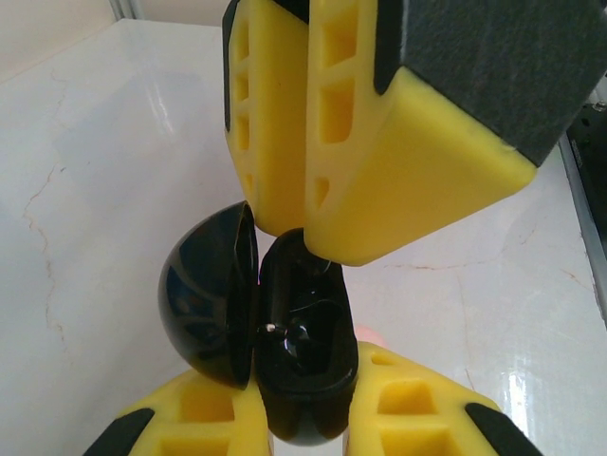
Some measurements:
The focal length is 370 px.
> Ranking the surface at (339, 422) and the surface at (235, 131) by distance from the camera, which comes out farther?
The surface at (235, 131).
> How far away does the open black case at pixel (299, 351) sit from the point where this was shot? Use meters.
0.077 meters.
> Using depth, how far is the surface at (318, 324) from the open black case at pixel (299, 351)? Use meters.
0.009 meters.
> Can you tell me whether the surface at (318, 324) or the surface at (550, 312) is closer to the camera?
The surface at (318, 324).
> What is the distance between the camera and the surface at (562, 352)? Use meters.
0.233 meters.
